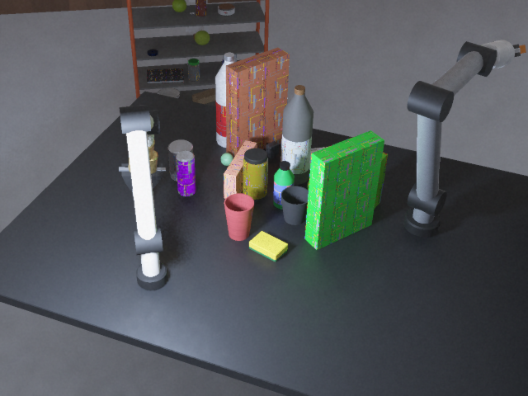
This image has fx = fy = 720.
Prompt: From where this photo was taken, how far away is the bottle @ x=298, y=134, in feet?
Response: 7

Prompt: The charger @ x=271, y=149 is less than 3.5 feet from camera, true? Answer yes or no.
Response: No

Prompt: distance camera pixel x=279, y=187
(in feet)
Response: 7

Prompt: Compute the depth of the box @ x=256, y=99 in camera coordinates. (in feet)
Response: 7

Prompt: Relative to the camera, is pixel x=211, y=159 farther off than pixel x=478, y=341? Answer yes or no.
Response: Yes

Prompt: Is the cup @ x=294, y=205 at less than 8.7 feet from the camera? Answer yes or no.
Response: Yes

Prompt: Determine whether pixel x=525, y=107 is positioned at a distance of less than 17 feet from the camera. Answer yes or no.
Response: Yes

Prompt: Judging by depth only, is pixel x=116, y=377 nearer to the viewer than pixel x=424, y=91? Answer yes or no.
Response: No

